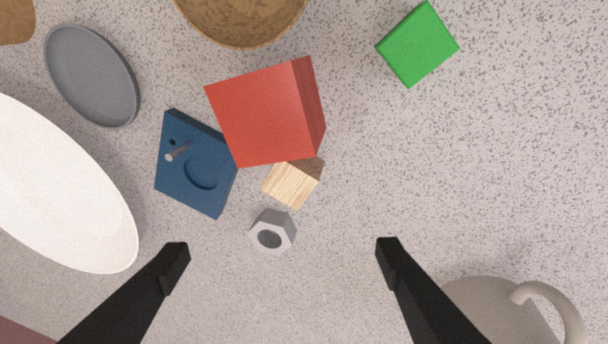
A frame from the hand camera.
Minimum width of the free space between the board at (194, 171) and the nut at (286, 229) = 34 millimeters
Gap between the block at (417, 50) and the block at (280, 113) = 40 millimeters
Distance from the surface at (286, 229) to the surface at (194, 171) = 99 millimeters
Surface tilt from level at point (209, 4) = 55°
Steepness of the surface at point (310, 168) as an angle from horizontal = 90°
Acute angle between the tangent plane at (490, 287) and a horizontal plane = 90°
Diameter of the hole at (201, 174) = 34 millimeters
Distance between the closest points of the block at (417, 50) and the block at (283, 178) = 78 millimeters
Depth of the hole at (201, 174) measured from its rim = 4 millimeters
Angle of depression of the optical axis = 59°
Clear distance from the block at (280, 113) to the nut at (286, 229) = 71 millimeters
